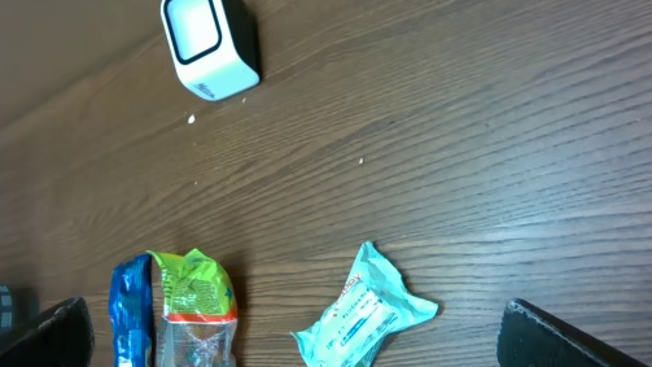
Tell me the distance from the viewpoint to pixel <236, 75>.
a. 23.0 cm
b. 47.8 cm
b.
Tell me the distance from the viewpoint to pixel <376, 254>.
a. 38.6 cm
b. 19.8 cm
a.
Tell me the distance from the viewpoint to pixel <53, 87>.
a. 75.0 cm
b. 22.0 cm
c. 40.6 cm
a.
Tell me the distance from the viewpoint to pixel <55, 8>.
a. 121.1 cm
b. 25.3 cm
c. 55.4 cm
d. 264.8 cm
c.
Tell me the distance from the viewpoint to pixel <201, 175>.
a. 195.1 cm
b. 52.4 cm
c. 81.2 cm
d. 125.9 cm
b.
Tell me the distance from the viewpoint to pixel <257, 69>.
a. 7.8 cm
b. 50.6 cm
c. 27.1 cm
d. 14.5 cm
b.
